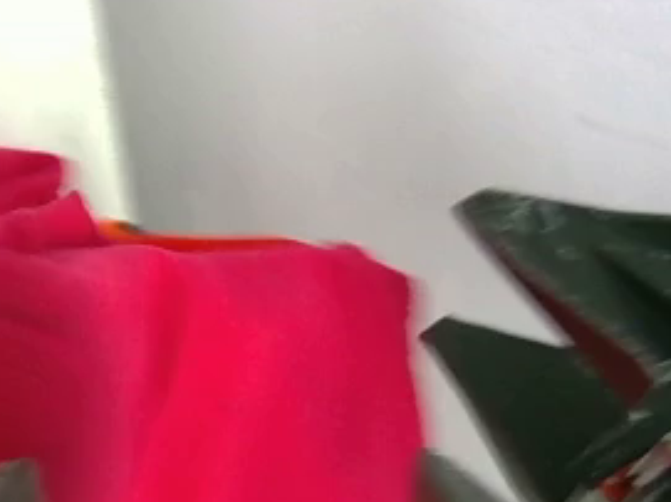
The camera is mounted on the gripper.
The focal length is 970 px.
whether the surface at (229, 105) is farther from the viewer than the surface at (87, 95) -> Yes.
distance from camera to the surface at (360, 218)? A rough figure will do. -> 525 mm.
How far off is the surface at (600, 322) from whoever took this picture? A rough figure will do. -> 263 mm.
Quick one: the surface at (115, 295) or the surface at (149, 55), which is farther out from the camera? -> The surface at (149, 55).
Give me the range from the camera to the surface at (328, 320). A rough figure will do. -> 300 mm.
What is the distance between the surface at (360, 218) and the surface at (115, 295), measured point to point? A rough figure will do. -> 323 mm.
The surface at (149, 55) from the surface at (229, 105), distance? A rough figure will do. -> 56 mm.
